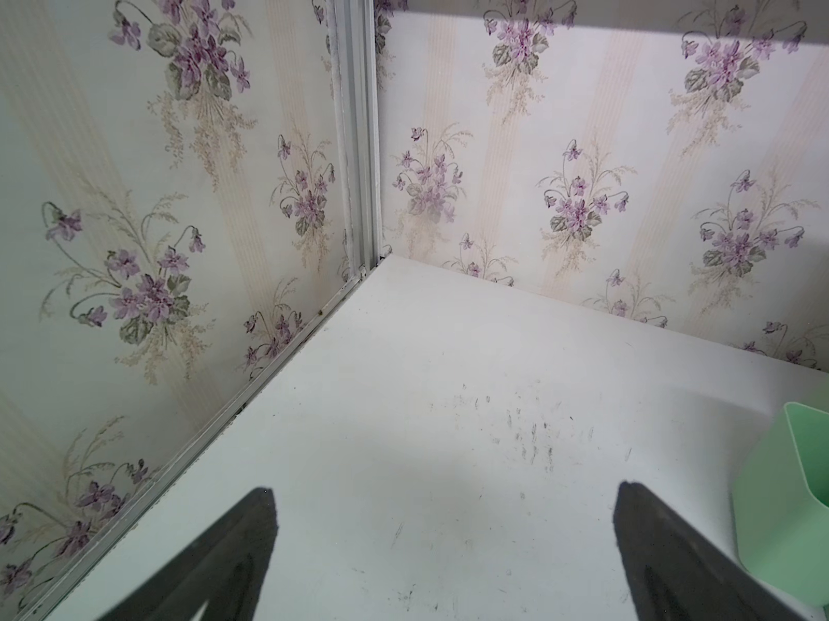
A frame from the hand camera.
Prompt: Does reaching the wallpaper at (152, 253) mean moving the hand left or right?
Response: left

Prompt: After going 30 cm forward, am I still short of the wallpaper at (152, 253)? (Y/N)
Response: N

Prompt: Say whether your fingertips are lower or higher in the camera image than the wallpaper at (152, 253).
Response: lower

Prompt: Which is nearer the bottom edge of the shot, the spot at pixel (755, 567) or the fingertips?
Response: the spot at pixel (755, 567)

